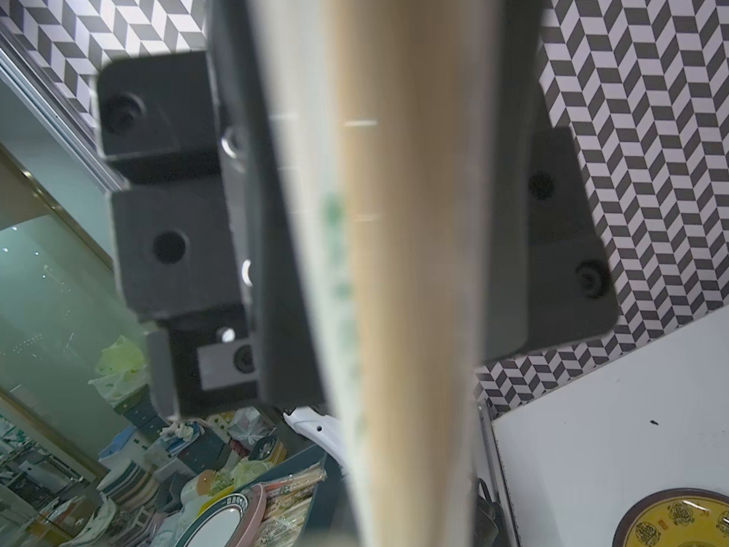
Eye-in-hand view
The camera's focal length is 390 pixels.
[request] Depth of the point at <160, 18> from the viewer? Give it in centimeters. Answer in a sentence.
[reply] From the viewpoint of this photo, the point at <160, 18> is 51.9cm away.
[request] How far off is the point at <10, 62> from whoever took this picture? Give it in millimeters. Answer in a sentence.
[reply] Along the camera's viewing axis, the point at <10, 62> is 545mm out.
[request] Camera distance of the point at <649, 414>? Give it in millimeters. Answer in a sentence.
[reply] The point at <649, 414> is at a depth of 463mm.
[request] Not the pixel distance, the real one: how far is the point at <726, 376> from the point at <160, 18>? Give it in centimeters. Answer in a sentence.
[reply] Taking depth into account, the point at <726, 376> and the point at <160, 18> are 81.9cm apart.
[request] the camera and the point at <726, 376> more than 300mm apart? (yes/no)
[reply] yes
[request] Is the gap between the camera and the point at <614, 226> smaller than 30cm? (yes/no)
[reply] no
